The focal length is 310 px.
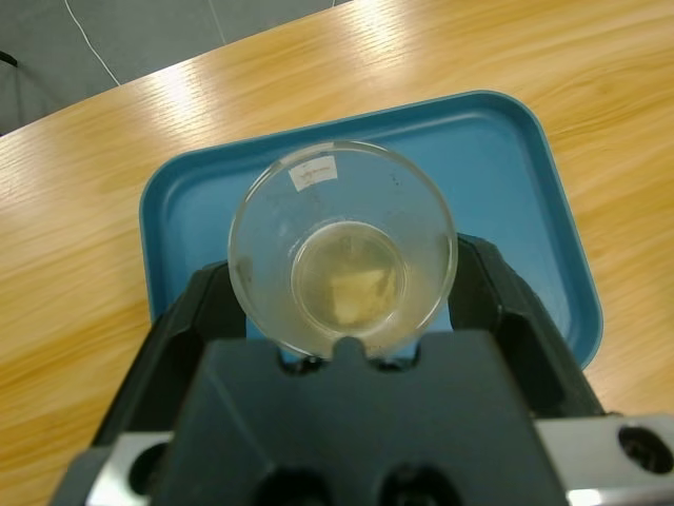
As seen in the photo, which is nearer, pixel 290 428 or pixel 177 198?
pixel 290 428

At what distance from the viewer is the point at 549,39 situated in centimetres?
20.4

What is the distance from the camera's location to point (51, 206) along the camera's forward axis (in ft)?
0.649

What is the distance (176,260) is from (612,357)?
10.08 inches

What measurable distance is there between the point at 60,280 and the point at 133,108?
12.1cm

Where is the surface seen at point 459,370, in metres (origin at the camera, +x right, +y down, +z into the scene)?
(0.020, 0.016, 0.053)

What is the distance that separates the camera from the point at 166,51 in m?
1.078

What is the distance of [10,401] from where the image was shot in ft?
0.588

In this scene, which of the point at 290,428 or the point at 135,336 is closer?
the point at 290,428

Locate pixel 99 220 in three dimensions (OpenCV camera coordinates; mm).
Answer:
(-153, -33, 195)

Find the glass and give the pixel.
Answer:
(344, 247)

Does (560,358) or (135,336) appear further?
(135,336)

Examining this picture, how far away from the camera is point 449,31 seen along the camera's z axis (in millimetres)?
207

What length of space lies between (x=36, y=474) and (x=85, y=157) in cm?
19.5

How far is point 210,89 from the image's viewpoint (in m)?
0.207

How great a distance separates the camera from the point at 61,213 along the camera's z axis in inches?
7.75

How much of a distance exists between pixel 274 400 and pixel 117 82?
1444 mm

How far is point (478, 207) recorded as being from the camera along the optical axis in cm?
18.5
